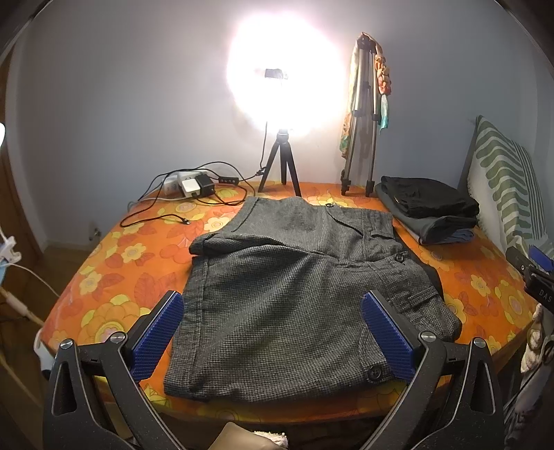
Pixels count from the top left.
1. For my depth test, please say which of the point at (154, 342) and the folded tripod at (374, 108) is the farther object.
The folded tripod at (374, 108).
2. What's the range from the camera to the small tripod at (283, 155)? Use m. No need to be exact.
Roughly 0.58 m.
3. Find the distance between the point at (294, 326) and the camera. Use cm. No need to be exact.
Roughly 25 cm.
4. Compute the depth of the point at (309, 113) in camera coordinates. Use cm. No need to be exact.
Roughly 57 cm.
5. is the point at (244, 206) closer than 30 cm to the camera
No.
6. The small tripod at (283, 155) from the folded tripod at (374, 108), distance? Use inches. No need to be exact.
Roughly 12 in.
